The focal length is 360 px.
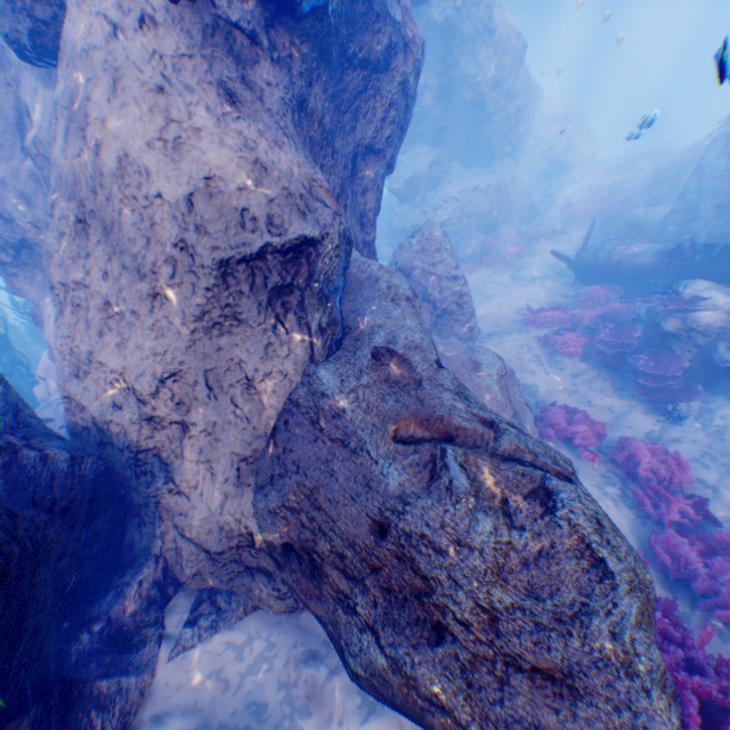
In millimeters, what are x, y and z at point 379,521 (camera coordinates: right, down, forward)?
(132, 1454, 3383)

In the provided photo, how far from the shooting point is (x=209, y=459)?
4.36 metres

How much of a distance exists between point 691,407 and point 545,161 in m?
23.3

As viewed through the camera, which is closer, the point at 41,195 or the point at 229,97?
the point at 229,97

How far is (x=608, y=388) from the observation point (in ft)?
33.2

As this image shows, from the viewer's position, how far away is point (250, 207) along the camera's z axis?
4.26m

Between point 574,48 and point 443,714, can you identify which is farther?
point 574,48

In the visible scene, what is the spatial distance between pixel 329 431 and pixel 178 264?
257cm

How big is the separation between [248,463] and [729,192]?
17.0 meters

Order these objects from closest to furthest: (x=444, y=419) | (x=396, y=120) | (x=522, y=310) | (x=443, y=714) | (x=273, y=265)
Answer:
(x=443, y=714), (x=444, y=419), (x=273, y=265), (x=396, y=120), (x=522, y=310)

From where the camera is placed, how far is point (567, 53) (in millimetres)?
43938

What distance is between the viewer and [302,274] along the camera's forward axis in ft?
15.1

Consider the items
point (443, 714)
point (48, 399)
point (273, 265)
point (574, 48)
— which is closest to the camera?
point (443, 714)

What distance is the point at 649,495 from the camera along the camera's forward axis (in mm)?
6844

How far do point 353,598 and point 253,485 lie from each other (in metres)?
1.68

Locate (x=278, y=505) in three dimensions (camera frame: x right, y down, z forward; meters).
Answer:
(-0.94, 1.54, 3.98)

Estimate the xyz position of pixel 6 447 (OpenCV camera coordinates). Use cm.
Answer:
(-338, 78, 344)

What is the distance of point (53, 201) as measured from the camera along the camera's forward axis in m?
4.69

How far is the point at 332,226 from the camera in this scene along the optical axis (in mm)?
4695

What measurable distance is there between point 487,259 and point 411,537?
1699cm

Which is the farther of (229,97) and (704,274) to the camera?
(704,274)

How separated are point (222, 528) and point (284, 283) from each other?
10.0ft

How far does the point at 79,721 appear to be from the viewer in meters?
3.30
